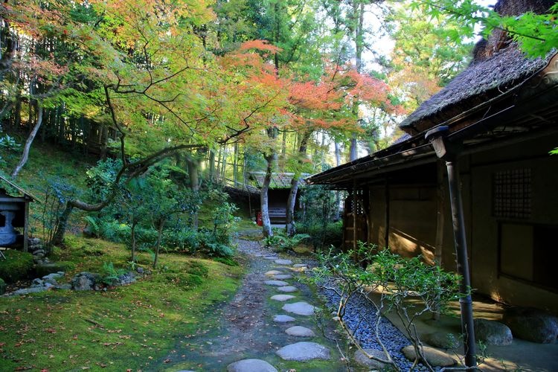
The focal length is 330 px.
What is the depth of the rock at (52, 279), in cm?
543.8
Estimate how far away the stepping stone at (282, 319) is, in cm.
511.3
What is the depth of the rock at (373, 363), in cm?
359.4
